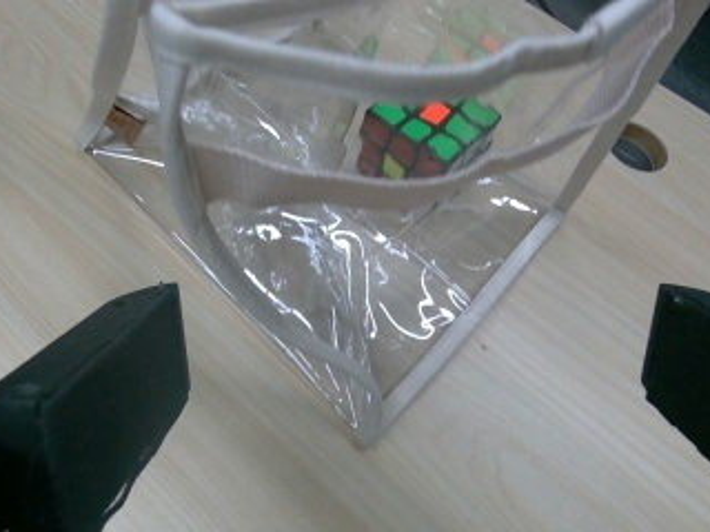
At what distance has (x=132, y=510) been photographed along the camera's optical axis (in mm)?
216

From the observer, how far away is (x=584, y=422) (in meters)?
0.256

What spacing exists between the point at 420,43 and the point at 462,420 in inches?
11.50

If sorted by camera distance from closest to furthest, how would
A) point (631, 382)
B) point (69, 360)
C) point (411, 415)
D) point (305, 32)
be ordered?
1. point (69, 360)
2. point (411, 415)
3. point (631, 382)
4. point (305, 32)

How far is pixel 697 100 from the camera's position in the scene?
1.383 m

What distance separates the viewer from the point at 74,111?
31.4cm

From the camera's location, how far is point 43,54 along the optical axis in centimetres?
33.4

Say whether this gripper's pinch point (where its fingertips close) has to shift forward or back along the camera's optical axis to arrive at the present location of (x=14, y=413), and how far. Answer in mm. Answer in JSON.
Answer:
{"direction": "back", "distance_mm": 57}

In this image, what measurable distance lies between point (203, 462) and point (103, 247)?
0.132m

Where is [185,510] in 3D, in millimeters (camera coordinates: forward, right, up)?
(218, -76, -110)

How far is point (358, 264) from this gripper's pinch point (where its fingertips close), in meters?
0.172

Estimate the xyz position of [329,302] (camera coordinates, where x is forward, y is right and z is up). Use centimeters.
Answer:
(27.1, -1.4, -2.0)

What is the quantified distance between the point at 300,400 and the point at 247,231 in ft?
0.338

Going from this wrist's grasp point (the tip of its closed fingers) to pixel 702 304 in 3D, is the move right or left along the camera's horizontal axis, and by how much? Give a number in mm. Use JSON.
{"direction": "right", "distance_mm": 43}

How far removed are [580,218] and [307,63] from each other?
0.845 feet

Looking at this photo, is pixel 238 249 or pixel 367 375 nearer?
pixel 367 375

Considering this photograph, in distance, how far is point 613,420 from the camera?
0.258m

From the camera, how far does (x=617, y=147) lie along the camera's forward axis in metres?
0.369

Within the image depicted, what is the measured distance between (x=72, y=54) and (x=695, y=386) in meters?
0.397

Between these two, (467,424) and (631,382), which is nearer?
(467,424)

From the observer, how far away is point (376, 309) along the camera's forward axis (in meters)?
0.272

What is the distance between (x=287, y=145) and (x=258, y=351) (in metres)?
0.139

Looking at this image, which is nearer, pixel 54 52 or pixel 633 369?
pixel 633 369

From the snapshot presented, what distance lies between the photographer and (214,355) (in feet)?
0.825

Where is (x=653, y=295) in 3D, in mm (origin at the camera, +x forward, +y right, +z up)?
(298, 190, -19)

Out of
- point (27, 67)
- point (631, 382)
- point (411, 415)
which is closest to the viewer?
point (411, 415)

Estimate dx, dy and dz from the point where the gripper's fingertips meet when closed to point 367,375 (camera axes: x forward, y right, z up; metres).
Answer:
(0.142, -0.006, -0.051)
